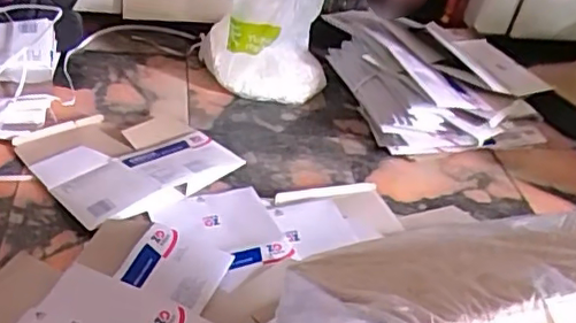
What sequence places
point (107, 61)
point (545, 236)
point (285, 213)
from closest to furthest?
point (545, 236)
point (285, 213)
point (107, 61)

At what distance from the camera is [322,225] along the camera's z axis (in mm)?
1417

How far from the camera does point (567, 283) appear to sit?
62.4 centimetres

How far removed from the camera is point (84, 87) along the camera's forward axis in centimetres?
164.0

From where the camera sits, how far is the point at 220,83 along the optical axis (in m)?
1.777

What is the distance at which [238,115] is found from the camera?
170.8cm

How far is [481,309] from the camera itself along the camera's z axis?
57.6 centimetres

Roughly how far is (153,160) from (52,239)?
316 millimetres

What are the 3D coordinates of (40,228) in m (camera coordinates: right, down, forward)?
(-0.499, 0.136, 1.238)

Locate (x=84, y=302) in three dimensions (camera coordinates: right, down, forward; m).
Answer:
(-0.358, 0.250, 1.092)

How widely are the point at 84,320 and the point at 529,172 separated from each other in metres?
1.156

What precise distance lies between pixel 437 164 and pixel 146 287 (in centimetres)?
84.3

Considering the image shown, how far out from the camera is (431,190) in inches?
63.39

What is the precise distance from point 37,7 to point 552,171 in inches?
52.47

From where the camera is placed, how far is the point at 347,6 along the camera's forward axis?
7.120 ft

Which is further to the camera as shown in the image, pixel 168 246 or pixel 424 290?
pixel 168 246

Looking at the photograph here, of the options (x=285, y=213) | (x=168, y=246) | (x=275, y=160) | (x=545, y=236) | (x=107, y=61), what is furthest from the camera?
(x=107, y=61)

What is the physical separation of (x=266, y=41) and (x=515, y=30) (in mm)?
958

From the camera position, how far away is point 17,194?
130.3 cm

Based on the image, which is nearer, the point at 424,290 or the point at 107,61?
the point at 424,290

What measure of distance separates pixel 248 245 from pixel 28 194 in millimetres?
481

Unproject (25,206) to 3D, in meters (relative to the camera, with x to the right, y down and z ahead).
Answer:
(-0.548, 0.095, 1.275)
